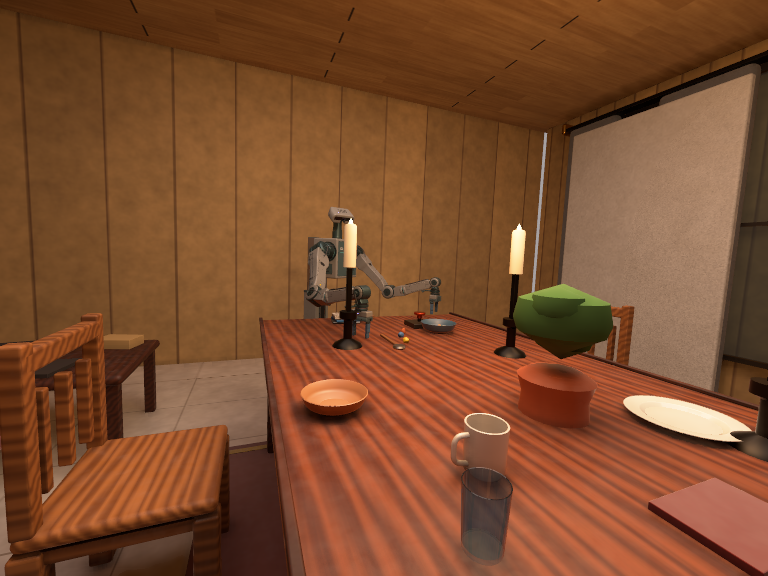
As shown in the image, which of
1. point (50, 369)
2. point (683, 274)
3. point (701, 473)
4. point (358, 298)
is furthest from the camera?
point (683, 274)

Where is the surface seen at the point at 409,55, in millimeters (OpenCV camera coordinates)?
(240, -2191, 3164)

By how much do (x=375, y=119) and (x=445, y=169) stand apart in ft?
3.561

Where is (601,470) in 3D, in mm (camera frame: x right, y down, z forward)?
(439, 368, 677)

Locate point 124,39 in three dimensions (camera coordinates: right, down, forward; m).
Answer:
(-2.357, -2.257, 3.049)

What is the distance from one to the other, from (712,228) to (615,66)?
1750 millimetres

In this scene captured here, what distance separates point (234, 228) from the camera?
3.534m

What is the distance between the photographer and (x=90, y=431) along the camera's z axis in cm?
114.4

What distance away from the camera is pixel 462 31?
280.3cm

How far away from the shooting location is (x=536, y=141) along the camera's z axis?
15.974 ft

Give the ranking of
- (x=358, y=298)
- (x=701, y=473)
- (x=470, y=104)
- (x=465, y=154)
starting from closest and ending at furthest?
(x=701, y=473) < (x=358, y=298) < (x=470, y=104) < (x=465, y=154)

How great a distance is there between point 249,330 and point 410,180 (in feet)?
8.584

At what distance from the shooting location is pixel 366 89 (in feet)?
12.601

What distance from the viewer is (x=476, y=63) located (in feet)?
10.665

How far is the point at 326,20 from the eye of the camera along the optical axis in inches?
107.66

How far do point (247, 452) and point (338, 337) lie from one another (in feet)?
3.128

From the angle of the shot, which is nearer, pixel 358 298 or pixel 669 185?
pixel 358 298

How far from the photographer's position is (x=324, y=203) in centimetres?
385.0

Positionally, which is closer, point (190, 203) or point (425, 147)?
point (190, 203)

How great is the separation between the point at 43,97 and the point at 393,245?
11.496ft

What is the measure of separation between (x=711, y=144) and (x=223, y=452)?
4209 mm

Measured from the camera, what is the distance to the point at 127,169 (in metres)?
3.152

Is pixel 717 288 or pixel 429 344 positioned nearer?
pixel 429 344
